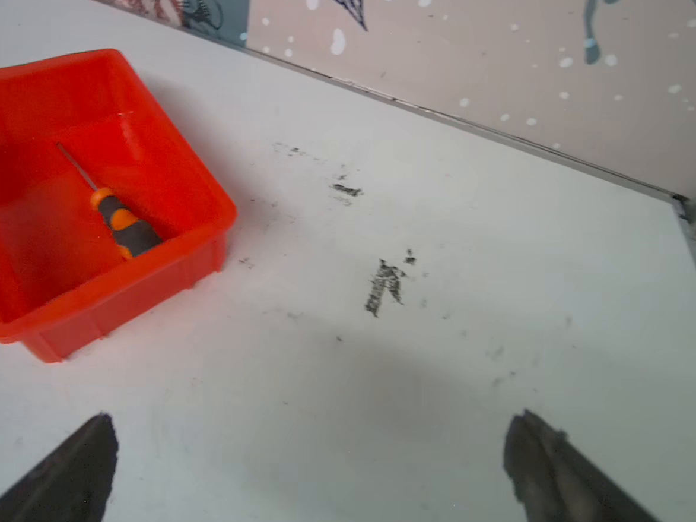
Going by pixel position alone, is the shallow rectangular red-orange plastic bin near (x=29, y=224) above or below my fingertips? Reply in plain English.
In the frame, the shallow rectangular red-orange plastic bin near (x=29, y=224) is above the fingertips.
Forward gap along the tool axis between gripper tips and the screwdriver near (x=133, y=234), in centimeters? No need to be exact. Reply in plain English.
Measured along the approach axis, the fingertips are short of the screwdriver near (x=133, y=234) by 16 centimeters.
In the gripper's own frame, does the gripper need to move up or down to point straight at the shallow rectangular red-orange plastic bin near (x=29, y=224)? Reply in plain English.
To aim directly at the shallow rectangular red-orange plastic bin near (x=29, y=224), the end effector must shift, in its own frame, down.
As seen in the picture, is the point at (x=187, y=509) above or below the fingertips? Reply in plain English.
In the picture, the point at (x=187, y=509) is below the fingertips.
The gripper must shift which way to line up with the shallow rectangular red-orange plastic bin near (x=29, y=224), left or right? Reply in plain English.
Relative to the gripper, the shallow rectangular red-orange plastic bin near (x=29, y=224) is on the left.
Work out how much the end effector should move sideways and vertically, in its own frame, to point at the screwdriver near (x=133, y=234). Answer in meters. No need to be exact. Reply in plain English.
The sideways and vertical offset from the gripper's axis to the screwdriver near (x=133, y=234) is 0.11 meters to the left and 0.04 meters down.
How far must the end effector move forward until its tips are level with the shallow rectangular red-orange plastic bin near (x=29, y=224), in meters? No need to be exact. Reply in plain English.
The shallow rectangular red-orange plastic bin near (x=29, y=224) lies ahead of the gripper tips, along the gripper axis, by 0.18 meters.
